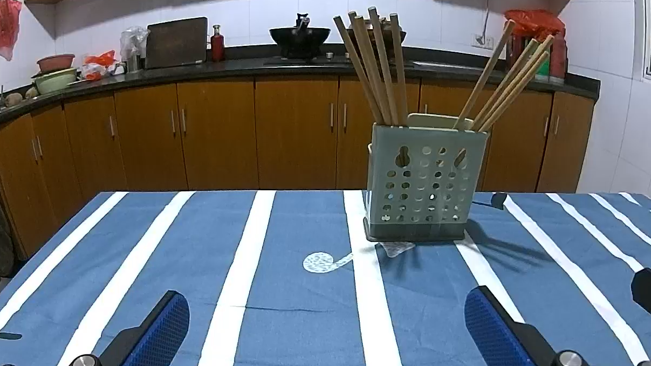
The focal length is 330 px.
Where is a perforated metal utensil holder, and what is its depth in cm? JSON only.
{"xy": [423, 170], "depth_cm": 35.6}
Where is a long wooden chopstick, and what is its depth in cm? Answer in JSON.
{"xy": [377, 34], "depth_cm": 25.2}
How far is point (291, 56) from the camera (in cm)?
158.5
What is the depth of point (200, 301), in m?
0.291
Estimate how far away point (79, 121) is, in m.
1.407
